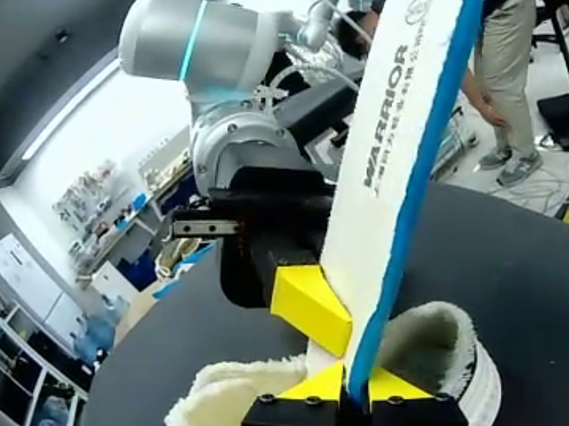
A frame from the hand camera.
is the shoe at x=457, y=351 nearer to camera compared to the spot at x=462, y=139
(yes/no)
yes
How much distance separates the camera from the spot at x=100, y=264? I need it in feet.
about 12.9 ft
Please compare the spot at x=500, y=377 and the spot at x=561, y=81 and say which is nearer to the camera.
the spot at x=500, y=377
how far apart the spot at x=100, y=264 and the spot at x=500, y=377
I need it in feet.
about 15.2 ft
In this picture, how far from the camera is the spot at x=168, y=275? I need it in feet.
about 4.1 ft
What is the true 3D distance from the shoe at x=457, y=351 to the spot at x=561, y=81? I need it in feet.
about 9.0 ft
Between the spot at x=487, y=182 and the spot at x=187, y=340, how far is it? I need it in feet.
about 5.3 ft
